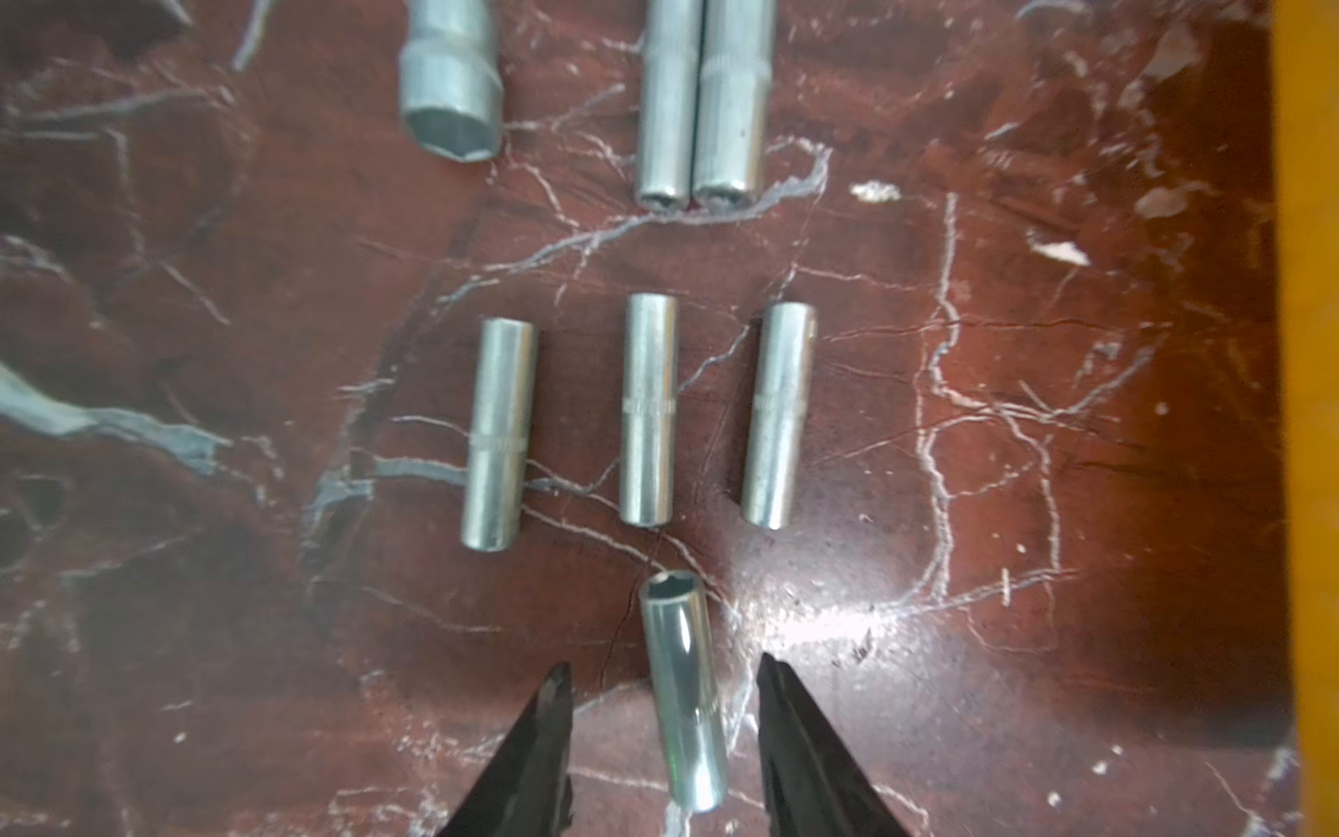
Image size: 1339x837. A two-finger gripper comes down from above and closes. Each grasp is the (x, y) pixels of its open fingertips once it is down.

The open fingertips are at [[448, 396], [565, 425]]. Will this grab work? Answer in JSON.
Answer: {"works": true}

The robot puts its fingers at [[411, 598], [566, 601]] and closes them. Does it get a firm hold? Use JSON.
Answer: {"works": false, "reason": "misses"}

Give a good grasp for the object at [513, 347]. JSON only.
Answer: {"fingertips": [[425, 420], [584, 440]]}

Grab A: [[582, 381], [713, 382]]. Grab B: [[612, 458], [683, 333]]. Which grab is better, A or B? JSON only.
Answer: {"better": "A", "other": "too_narrow"}

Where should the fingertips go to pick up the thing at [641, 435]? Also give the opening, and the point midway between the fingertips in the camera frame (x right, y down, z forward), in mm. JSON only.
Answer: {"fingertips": [[584, 418], [710, 412]], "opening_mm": 29, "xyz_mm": [-4, 0, 107]}

